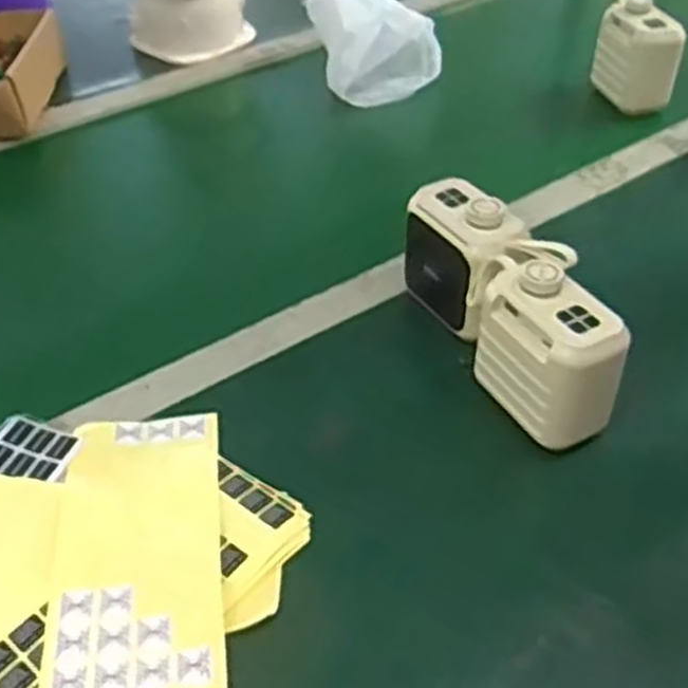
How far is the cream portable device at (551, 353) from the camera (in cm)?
53.5
